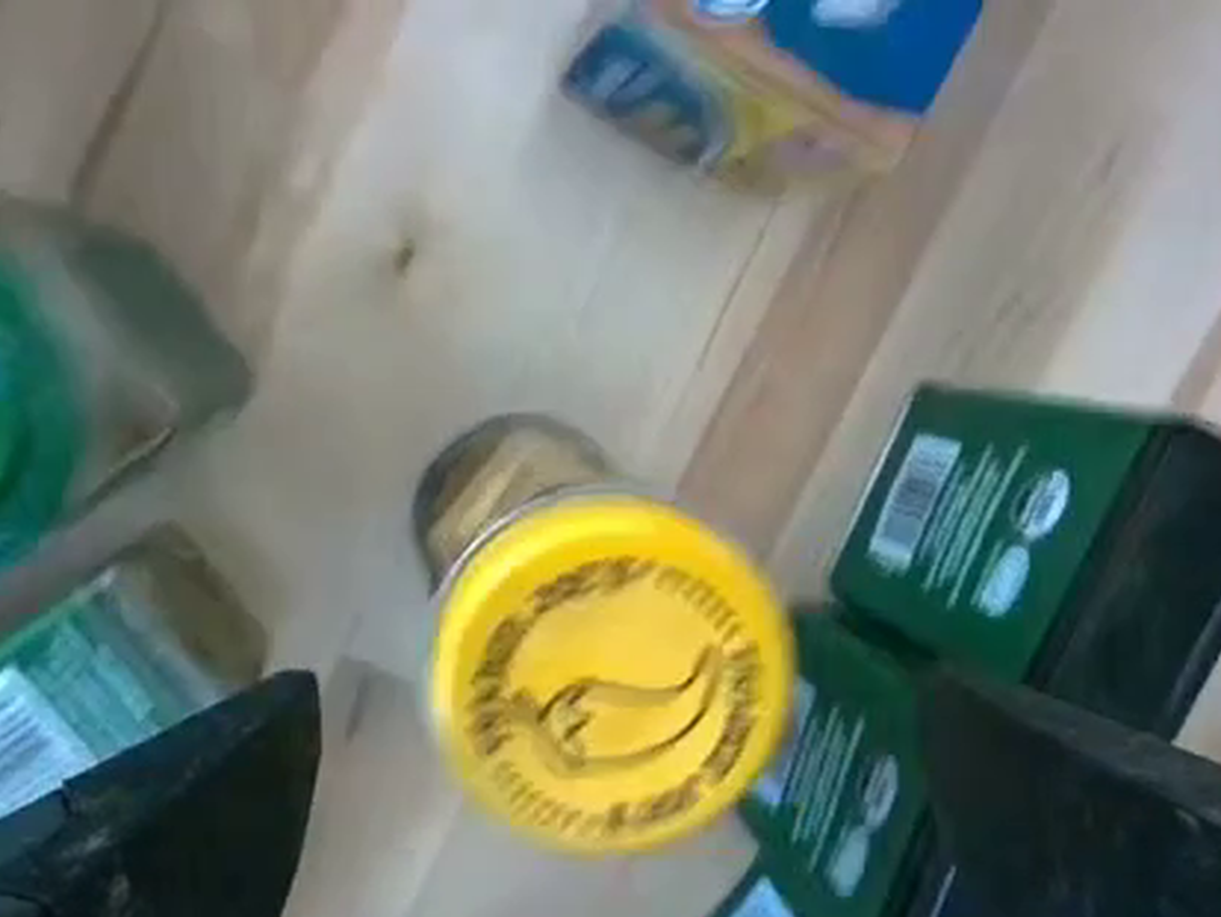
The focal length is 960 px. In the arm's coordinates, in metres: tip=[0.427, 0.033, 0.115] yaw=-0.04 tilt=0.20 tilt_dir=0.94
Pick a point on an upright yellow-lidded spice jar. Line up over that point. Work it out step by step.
Upright yellow-lidded spice jar: pixel (606, 676)
Going straight down, the gripper lands at: (573, 647)
Offset right in the image ≈ 0.005 m
Offset up in the image ≈ -0.005 m
Image right, in the arm's axes = (cos(yaw), sin(yaw)) = (cos(-0.04), sin(-0.04)) = (0.999, -0.040)
Image up, in the arm's axes = (-sin(yaw), cos(yaw)) = (0.040, 0.999)
Move = offset right * image right + offset up * image up = 0.005 * (0.999, -0.040) + (-0.005) * (0.040, 0.999) = (0.005, -0.005) m
Goal = tip + move = (0.427, 0.033) + (0.005, -0.005) = (0.432, 0.028) m
Distance to move = sqrt(0.005^2 + (-0.005)^2) = 0.007 m
Already lined up (within 0.02 m)? 0.007 < 0.02, so yes
